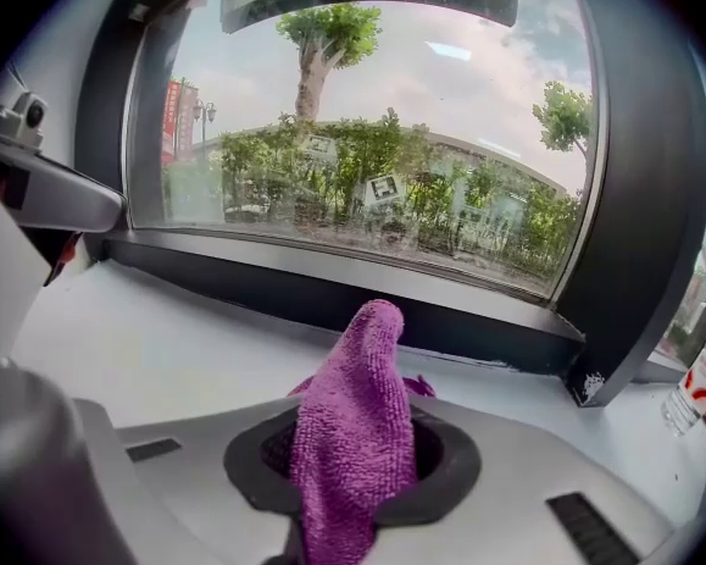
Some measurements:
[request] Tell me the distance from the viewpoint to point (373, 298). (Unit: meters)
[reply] Around 0.140 m.
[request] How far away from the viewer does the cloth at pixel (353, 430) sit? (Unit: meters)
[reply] 0.056 m or so.
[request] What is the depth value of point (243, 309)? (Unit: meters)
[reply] 0.177 m.
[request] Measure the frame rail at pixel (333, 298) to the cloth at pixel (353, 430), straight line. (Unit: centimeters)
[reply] It comes to 10.2 cm.
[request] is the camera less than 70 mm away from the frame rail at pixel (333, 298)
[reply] no
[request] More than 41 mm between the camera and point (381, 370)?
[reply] yes
